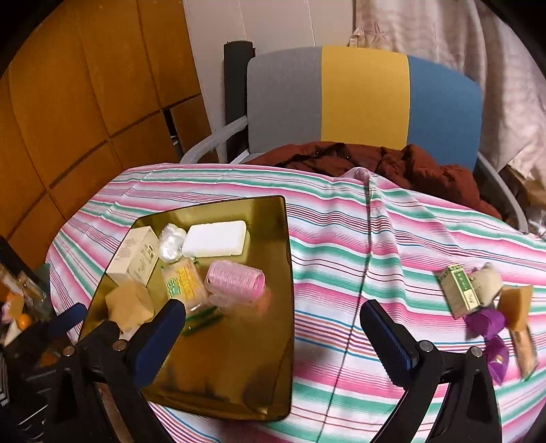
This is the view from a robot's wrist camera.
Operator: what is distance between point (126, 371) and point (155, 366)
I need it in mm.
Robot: 19 millimetres
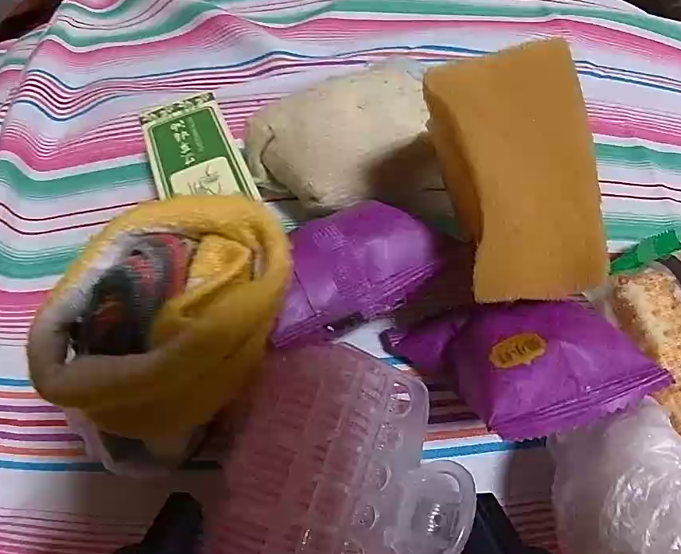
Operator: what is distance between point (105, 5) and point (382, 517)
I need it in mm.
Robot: 371 millimetres
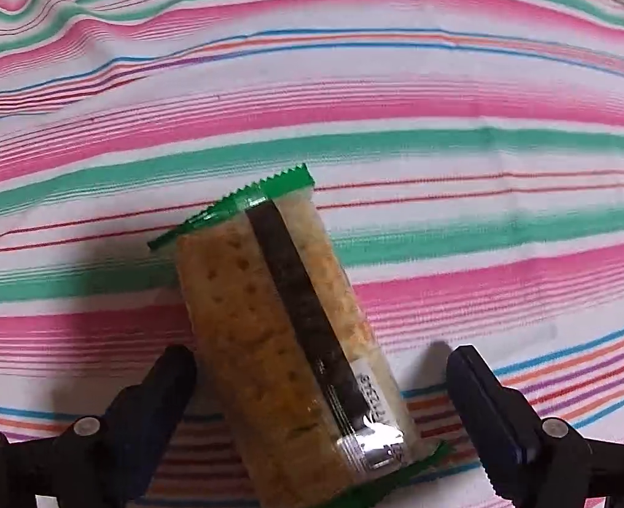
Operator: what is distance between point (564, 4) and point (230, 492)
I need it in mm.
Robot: 318 millimetres
